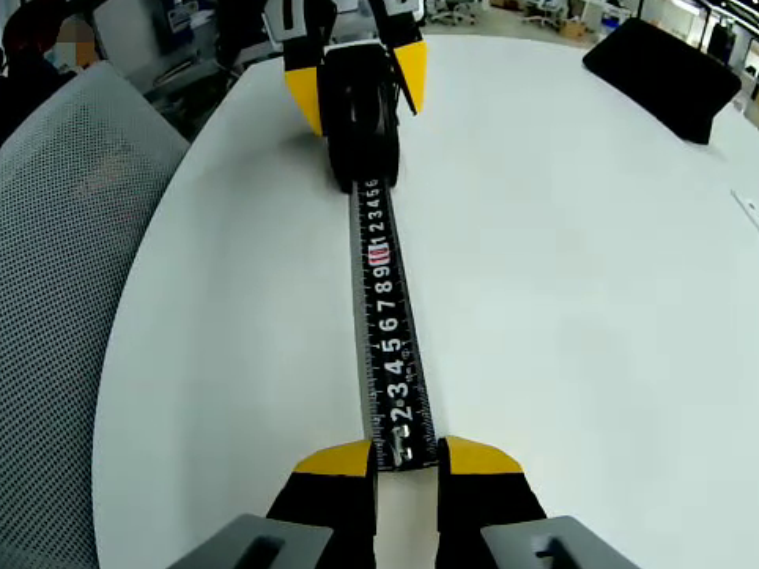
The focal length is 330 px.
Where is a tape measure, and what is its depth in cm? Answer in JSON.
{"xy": [402, 434], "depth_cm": 11.5}
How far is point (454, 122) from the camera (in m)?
0.265
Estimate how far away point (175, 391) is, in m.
0.138
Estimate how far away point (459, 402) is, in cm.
13.6
